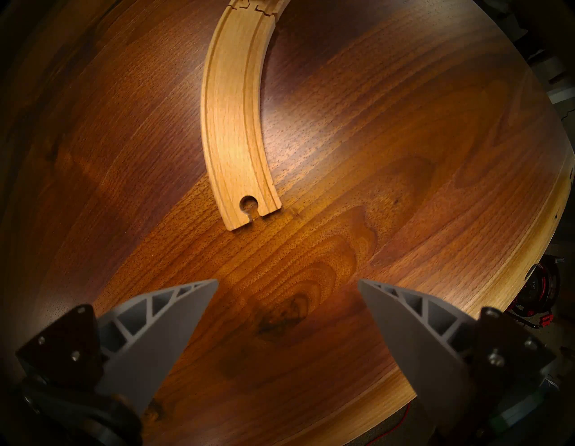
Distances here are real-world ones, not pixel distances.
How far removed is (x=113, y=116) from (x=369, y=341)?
26.9cm

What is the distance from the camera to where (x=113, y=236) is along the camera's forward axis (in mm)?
155

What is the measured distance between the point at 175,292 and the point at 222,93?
12.7 cm

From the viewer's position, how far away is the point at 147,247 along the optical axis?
155mm

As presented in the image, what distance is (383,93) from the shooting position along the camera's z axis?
15.0 centimetres

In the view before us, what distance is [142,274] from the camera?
6.16 inches

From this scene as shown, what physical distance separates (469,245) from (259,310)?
0.173m

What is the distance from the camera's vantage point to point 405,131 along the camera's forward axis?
0.497 feet

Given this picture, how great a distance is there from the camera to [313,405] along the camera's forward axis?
16.4 cm

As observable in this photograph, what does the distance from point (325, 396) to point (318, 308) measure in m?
0.081

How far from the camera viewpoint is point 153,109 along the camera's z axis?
0.149 m

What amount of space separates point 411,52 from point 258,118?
13.6cm

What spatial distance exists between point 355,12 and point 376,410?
338mm

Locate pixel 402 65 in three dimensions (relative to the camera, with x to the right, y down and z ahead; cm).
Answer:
(9.0, -12.4, 14.8)

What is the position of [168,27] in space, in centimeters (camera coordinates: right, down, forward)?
(-9.8, -16.4, 14.4)

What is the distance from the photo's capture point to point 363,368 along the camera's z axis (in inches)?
6.39

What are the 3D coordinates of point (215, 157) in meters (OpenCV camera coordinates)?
(-0.047, -0.044, 0.141)

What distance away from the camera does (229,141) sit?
14.1 cm
